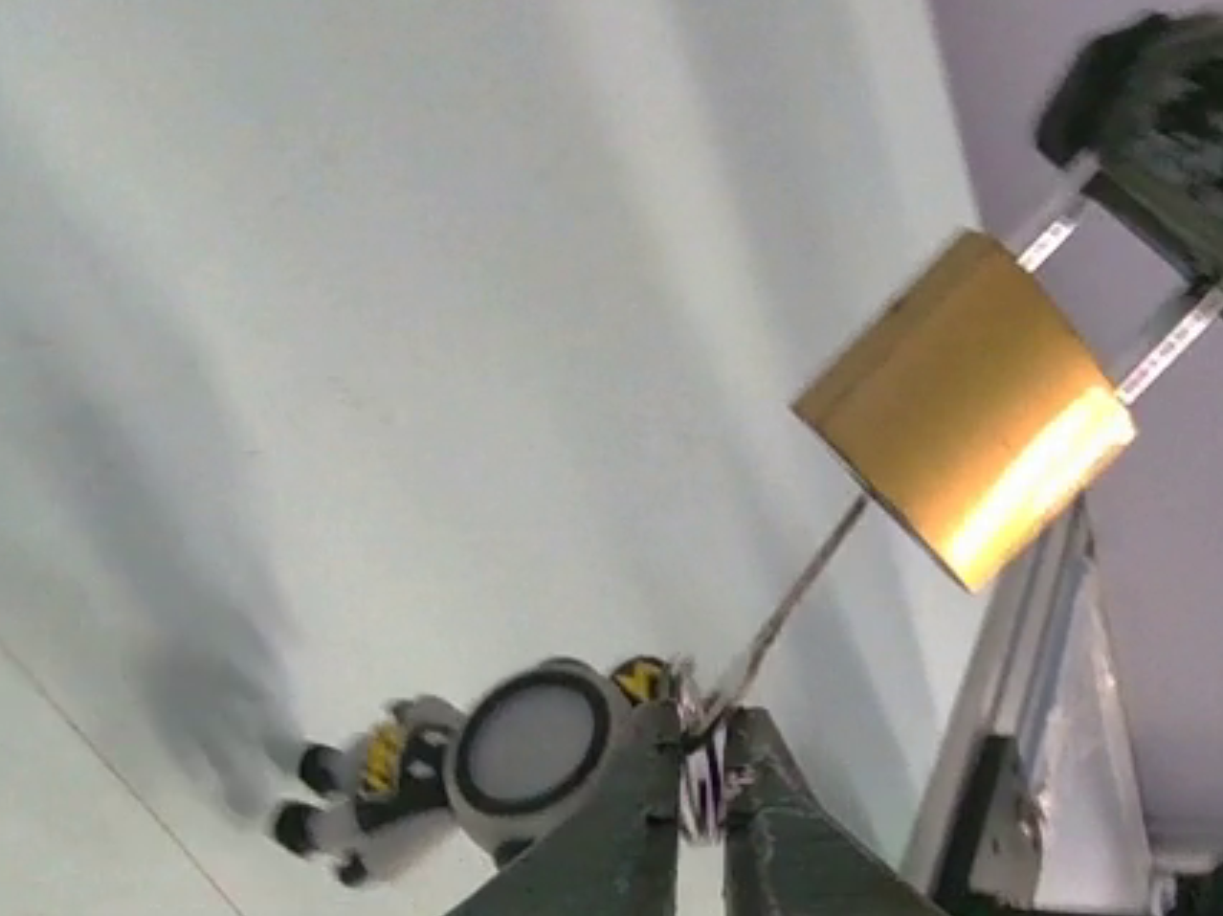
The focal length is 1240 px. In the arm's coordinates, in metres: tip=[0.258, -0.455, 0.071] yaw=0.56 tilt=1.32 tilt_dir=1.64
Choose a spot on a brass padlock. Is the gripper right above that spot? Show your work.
Brass padlock: pixel (960, 409)
Going straight down, the gripper lands at: (380, 748)
Offset right in the image ≈ -0.017 m, ignoring height (the point only appears right of the landing spot because of the viewpoint)
Offset up in the image ≈ 0.032 m
Image right, in the arm's axes = (cos(yaw), sin(yaw)) = (cos(0.56), sin(0.56)) = (0.847, 0.531)
Image up, in the arm's axes = (-sin(yaw), cos(yaw)) = (-0.531, 0.847)
Move = offset right · image right + offset up · image up = -0.017 · (0.847, 0.531) + 0.032 · (-0.531, 0.847) = (-0.031, 0.018) m
Goal = tip + move = (0.258, -0.455) + (-0.031, 0.018) = (0.227, -0.437) m
Length of the move = √((-0.031)² + 0.018²) = 0.036 m
Lined up (within 0.02 m)? 0.036 ≥ 0.02, so no
